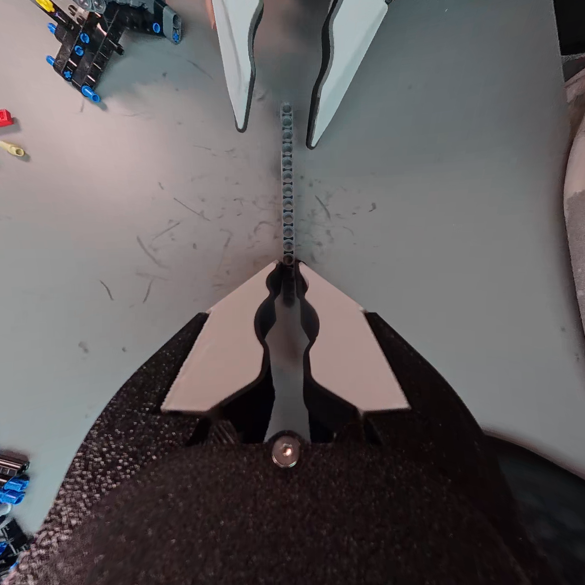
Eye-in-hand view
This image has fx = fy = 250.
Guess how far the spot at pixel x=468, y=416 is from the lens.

approximately 6.2 cm

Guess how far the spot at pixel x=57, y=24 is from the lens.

approximately 16.2 cm

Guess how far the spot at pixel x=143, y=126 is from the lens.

approximately 16.1 cm

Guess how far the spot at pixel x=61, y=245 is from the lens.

approximately 15.3 cm

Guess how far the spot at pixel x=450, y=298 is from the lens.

approximately 15.4 cm

